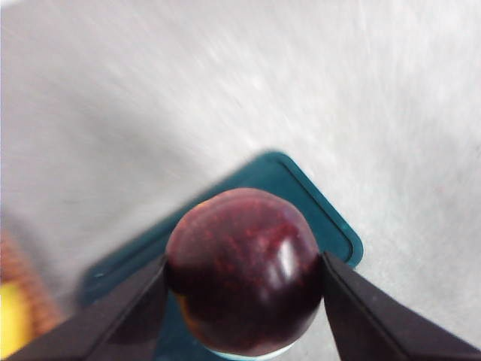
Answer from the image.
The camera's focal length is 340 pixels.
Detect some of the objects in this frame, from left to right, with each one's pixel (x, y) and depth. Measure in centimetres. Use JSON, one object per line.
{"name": "yellow fruit", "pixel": [16, 328], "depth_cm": 25.2}
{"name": "orange basket", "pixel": [16, 268], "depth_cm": 27.5}
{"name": "dark teal tray", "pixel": [276, 173], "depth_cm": 40.1}

